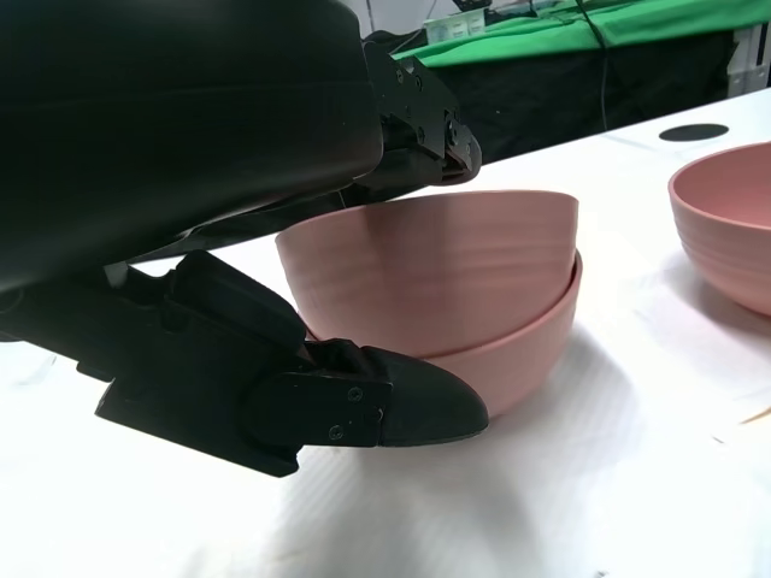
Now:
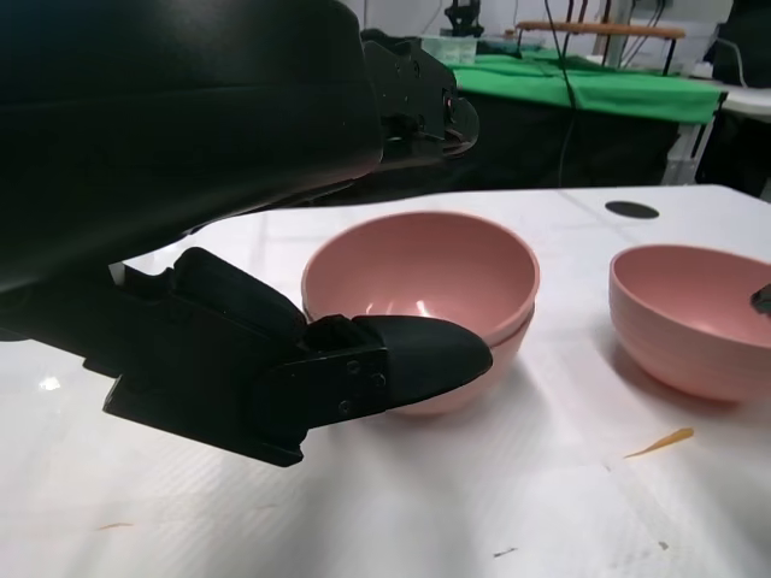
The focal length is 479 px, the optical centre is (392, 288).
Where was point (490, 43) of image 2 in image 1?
[501, 12]
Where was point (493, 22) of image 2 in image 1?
out of view
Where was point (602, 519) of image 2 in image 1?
[726, 514]
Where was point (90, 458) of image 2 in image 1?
[104, 525]
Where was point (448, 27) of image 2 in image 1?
[454, 10]
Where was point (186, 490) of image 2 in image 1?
[200, 548]
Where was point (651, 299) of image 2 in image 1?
[735, 218]
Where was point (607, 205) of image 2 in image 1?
[663, 135]
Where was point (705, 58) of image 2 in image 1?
out of view
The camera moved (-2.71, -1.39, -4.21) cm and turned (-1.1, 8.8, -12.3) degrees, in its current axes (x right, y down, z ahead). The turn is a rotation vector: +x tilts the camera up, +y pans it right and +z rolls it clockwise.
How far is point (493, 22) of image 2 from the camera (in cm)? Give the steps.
Same point in image 1: out of view, so can't triangulate
Depth by eye ≈ 175.5 cm
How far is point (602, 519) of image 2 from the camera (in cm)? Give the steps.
Same point in image 1: (726, 514)
Lens distortion: small
With the camera's turn undone = (726, 514) rotated by (1.1, -8.8, 12.3) degrees = (577, 538)
Disparity in x = 577 - 602 = -25 px
Pixels from centre = 577 - 392 = 185 px
Depth = (focal length * move right - pixels from centre * move ahead) / disparity = (479 * (-2.71) - 185 * (-4.21)) / (-25) = (-1298.09 - (-778.85)) / (-25) = -519.24 / (-25) = 20.8 cm
